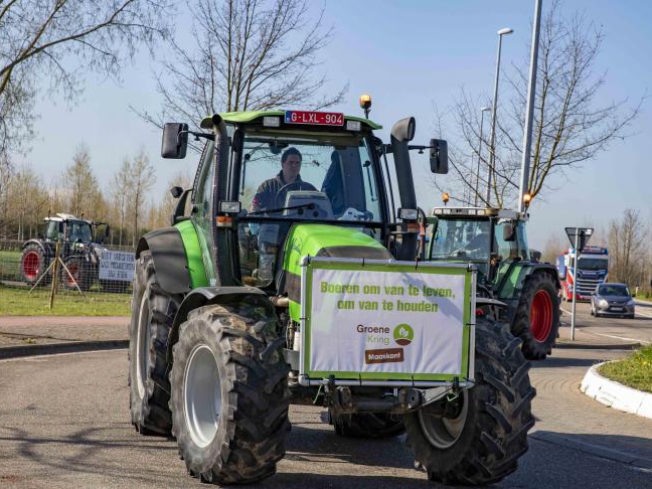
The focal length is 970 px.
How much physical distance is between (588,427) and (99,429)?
500 centimetres

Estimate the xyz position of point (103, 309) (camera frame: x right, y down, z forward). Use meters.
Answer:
(-5.56, 1.62, 24.56)

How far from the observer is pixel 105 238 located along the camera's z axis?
1350 inches

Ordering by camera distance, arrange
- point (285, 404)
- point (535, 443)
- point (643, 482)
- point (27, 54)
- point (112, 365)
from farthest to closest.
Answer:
point (27, 54), point (112, 365), point (535, 443), point (643, 482), point (285, 404)

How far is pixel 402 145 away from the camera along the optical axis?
7.90m

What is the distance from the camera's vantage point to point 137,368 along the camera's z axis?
9.16 meters

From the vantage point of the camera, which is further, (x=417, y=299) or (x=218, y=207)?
(x=218, y=207)

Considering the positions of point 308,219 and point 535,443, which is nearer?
point 308,219

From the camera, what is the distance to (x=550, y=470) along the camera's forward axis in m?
7.61

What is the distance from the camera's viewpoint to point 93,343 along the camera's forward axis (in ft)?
55.6

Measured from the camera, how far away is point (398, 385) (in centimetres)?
633

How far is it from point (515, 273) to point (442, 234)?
1887mm

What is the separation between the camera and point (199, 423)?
690cm

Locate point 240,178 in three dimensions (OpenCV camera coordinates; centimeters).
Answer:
(-68, -52, 778)

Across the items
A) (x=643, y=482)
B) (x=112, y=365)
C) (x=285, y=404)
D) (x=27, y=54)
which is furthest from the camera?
(x=27, y=54)

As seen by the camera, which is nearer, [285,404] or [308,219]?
[285,404]

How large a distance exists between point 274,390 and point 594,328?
27119 mm

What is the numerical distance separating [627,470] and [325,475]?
2.59 m

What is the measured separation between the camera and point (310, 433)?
29.2 feet

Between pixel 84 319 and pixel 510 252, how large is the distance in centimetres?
932

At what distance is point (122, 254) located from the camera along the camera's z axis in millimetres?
26500

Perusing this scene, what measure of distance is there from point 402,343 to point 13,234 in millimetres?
48033

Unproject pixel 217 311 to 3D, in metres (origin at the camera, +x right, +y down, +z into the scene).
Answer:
(-0.73, 0.45, 6.64)
